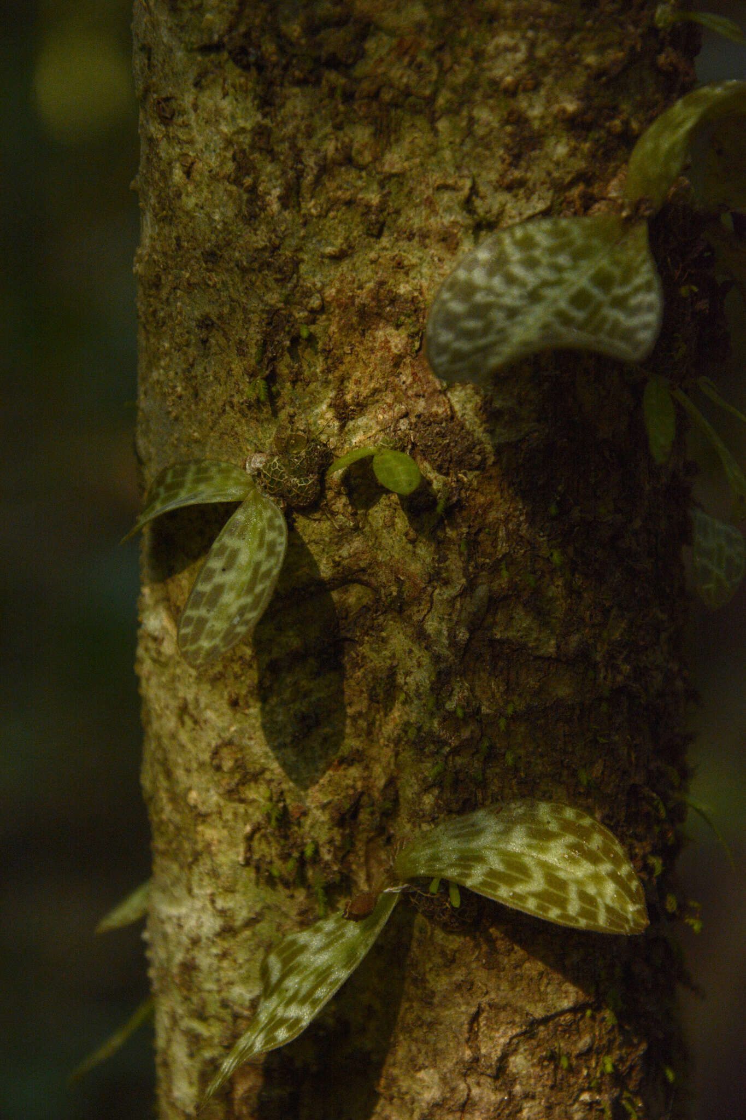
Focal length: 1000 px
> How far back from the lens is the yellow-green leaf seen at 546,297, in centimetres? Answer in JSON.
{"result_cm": 17.2}
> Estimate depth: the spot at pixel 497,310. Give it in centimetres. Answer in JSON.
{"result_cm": 17.1}
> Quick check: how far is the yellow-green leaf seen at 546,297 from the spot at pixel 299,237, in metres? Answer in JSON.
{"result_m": 0.051}
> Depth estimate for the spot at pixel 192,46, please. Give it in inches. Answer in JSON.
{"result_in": 7.6}
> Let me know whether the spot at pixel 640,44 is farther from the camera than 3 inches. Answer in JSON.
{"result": true}
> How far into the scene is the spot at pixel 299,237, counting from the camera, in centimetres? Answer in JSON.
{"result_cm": 19.2}
